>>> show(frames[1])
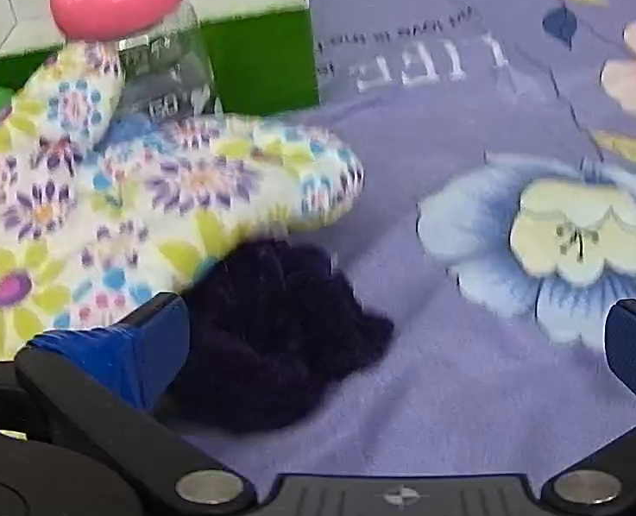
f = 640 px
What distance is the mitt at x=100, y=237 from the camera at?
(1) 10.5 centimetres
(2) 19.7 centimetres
(2) 19.7 centimetres

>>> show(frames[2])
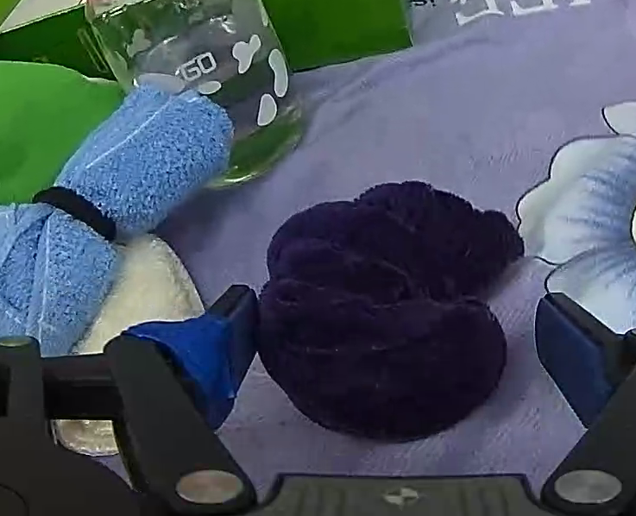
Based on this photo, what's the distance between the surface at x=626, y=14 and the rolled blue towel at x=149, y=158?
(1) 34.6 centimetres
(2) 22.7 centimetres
(2) 22.7 centimetres

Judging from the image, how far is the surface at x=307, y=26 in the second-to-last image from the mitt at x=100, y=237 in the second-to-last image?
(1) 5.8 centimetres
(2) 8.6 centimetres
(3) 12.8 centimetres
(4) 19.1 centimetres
(4) 19.1 centimetres

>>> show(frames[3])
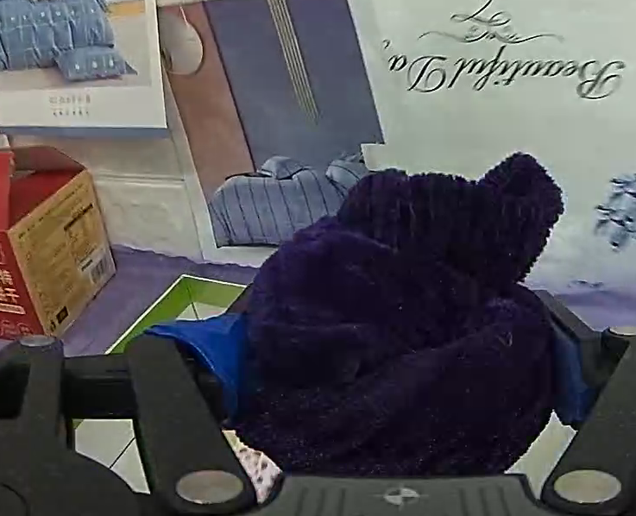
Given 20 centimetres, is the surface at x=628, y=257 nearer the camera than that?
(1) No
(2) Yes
(1) No

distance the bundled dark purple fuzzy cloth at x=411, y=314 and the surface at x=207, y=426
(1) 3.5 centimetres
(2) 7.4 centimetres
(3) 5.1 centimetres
(3) 5.1 centimetres

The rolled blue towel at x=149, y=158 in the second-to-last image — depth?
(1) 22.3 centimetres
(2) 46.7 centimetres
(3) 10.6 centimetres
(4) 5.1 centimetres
(1) 22.3 centimetres

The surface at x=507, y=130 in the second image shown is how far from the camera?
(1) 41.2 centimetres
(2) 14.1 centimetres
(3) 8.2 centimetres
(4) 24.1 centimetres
(4) 24.1 centimetres

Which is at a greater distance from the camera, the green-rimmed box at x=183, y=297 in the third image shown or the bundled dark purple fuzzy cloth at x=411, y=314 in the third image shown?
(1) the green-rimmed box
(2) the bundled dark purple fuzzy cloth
(1) the green-rimmed box

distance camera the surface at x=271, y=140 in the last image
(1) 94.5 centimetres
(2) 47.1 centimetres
(2) 47.1 centimetres

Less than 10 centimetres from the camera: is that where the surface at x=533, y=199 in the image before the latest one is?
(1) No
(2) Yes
(1) No

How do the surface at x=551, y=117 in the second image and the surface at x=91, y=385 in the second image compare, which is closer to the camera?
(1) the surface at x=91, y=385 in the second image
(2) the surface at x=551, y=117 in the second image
(1) the surface at x=91, y=385 in the second image

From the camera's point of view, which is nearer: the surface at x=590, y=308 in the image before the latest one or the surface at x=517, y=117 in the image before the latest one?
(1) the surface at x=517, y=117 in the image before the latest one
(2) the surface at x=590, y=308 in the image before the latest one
(2) the surface at x=590, y=308 in the image before the latest one

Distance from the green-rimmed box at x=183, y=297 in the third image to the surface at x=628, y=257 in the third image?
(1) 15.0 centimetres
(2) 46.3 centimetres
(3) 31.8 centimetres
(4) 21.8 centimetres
(3) 31.8 centimetres

